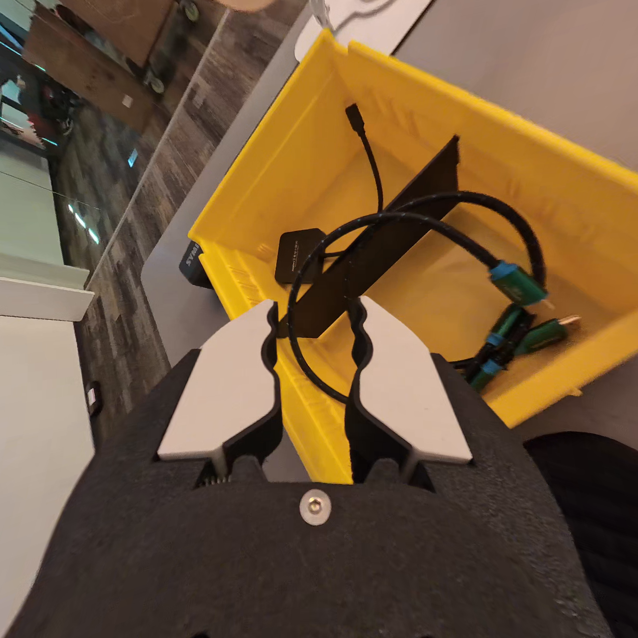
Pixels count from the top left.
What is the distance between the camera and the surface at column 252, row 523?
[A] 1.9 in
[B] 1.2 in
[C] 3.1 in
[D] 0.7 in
[A] 1.9 in

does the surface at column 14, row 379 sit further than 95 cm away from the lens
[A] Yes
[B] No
[A] Yes

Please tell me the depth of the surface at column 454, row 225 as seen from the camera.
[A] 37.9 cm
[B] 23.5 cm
[B] 23.5 cm

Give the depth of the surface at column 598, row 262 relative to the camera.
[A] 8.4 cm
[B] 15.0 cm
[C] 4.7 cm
[B] 15.0 cm

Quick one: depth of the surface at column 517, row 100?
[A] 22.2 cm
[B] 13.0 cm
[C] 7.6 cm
[A] 22.2 cm

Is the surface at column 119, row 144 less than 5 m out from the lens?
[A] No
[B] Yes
[B] Yes

